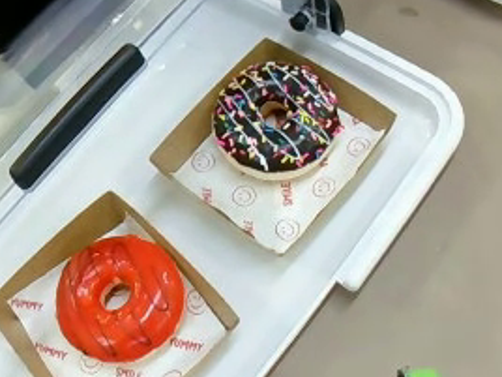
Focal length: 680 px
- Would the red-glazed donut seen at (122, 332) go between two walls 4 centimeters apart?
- Nope.
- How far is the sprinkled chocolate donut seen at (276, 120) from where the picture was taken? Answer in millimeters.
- I'd say 497 millimeters.
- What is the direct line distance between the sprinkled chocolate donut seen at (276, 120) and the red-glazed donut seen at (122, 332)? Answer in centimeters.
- Around 19.0 centimeters, point to point.
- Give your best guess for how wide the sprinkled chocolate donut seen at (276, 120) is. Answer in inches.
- roughly 3.5 inches
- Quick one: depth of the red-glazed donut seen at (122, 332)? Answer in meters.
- I'd say 0.449 meters.
